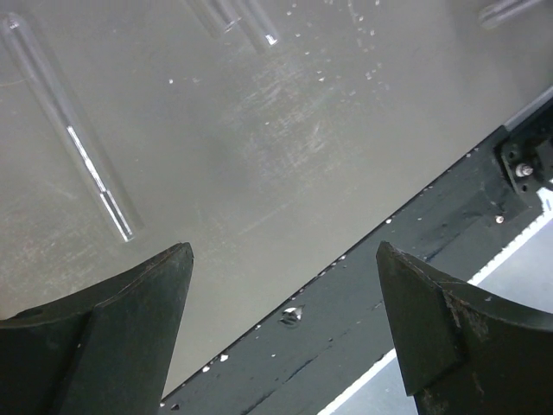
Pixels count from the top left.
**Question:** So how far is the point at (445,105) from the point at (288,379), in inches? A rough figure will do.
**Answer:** 11 in.

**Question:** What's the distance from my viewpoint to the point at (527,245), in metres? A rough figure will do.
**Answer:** 0.36 m.

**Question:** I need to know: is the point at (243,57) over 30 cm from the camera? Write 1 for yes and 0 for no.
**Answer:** 0

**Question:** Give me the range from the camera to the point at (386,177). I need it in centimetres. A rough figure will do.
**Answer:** 30 cm.

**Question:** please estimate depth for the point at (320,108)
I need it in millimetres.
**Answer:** 265 mm.

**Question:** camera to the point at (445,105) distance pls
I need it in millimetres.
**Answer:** 299 mm.

